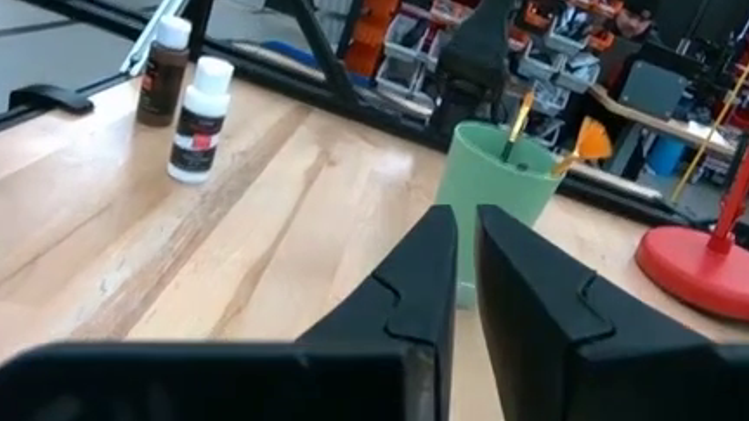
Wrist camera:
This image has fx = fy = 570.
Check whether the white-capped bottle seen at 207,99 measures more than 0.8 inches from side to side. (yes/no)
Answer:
yes
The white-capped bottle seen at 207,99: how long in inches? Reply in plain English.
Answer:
The longest visible dimension of the white-capped bottle seen at 207,99 is 4.0 inches.
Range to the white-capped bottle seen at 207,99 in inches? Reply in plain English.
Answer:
From where the picture was taken, the white-capped bottle seen at 207,99 is about 17.0 inches away.
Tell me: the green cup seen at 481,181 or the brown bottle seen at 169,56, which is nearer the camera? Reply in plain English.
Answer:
For the green cup seen at 481,181 versus the brown bottle seen at 169,56, closer to the camera is the green cup.
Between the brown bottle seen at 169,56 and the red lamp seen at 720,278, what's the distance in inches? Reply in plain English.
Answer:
distance from the brown bottle seen at 169,56 to the red lamp seen at 720,278 is roughly 22.6 inches
